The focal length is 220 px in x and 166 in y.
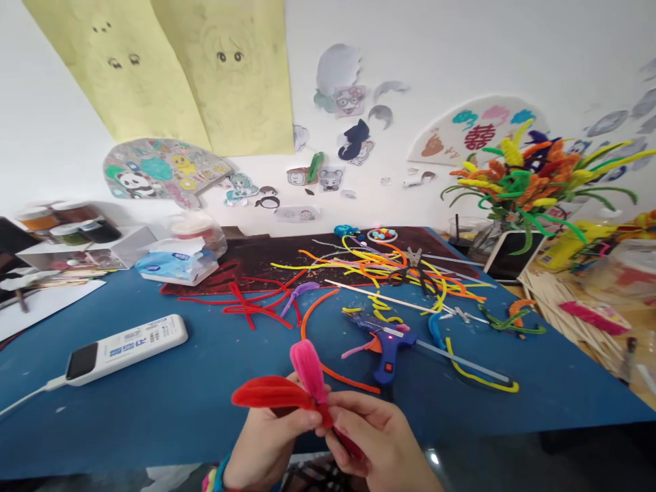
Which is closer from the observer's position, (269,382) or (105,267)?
(269,382)

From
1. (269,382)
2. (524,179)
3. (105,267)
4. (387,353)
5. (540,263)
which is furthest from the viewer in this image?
(540,263)

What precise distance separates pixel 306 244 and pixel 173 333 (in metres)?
0.418

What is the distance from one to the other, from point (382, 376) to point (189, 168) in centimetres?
68.0

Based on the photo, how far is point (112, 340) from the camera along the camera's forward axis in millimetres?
312

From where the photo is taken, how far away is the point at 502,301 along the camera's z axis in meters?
0.452

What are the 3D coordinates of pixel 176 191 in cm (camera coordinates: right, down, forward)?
(-41.0, -19.5, 55.8)

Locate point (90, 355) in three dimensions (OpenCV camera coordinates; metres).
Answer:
(-0.358, 0.220, 0.289)

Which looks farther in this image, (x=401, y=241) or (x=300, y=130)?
(x=401, y=241)

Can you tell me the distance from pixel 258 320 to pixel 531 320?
497mm

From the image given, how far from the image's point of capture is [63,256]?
57.7cm

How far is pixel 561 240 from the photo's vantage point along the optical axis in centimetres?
60.2

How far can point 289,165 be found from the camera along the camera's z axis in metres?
0.556

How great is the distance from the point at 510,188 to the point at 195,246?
62.8cm

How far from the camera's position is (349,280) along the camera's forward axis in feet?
1.601

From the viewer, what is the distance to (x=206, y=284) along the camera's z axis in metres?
0.459

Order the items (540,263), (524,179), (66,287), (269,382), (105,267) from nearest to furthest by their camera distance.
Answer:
(269,382) < (524,179) < (66,287) < (105,267) < (540,263)

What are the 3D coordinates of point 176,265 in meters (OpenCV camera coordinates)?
(-0.331, 0.057, 0.443)

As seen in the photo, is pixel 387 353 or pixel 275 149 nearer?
pixel 387 353

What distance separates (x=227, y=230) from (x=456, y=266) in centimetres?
64.2

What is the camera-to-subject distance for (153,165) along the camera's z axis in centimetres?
50.5

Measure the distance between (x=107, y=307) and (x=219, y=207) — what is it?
402 mm

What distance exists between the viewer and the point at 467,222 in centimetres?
65.4
